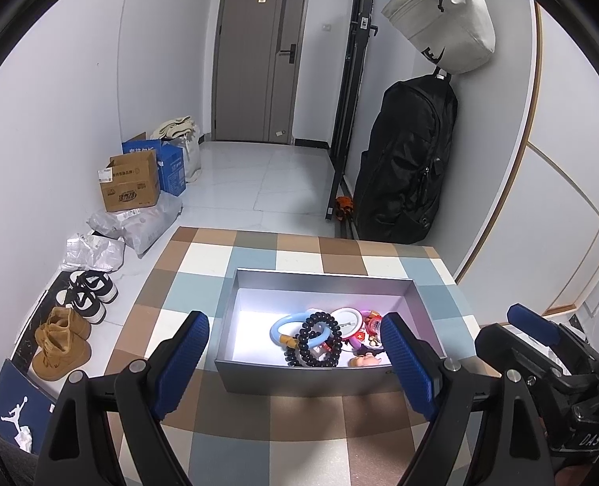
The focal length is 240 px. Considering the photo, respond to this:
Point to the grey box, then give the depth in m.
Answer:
(318, 380), 0.159 m

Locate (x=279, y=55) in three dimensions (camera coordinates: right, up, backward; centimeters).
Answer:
(-17.5, 180.3, -181.0)

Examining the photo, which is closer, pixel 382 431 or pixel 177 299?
pixel 382 431

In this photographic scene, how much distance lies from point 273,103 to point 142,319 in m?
2.413

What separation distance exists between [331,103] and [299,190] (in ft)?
4.162

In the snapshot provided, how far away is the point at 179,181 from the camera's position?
1.252 metres

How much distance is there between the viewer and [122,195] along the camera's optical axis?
85.4 cm

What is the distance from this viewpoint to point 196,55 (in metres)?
1.547

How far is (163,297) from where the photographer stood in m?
0.248

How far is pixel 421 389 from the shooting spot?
5.6 centimetres

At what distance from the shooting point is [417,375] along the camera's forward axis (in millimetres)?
60

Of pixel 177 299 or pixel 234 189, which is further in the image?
pixel 234 189

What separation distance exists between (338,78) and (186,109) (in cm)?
143.7

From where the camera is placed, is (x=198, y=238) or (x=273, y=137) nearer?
(x=198, y=238)

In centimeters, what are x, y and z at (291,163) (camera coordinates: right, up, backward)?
(-6.8, 66.0, -193.5)

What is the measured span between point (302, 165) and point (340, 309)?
182.3 cm

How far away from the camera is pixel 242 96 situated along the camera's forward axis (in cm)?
206.4

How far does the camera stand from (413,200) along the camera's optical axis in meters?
0.496

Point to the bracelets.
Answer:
(313, 338)
